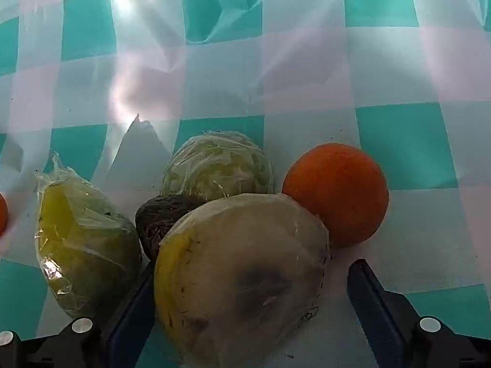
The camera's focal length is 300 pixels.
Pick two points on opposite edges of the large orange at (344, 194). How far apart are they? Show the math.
Actual size ≈ 4.3 cm
Edges: (305, 153), (377, 229)
Size in the image = √((377 - 305)² + (229 - 153)²) = 105 px
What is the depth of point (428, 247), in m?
0.125
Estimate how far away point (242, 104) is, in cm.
18.8
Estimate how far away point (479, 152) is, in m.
0.143
